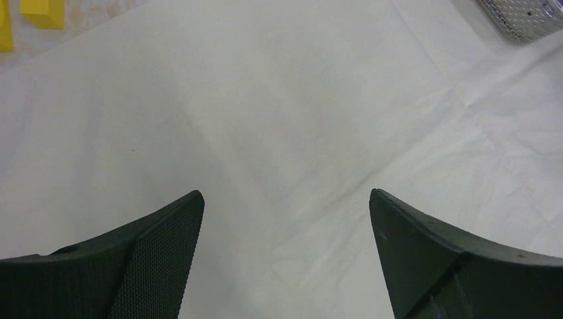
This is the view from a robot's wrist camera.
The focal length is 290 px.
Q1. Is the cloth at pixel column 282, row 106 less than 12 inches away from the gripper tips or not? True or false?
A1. true

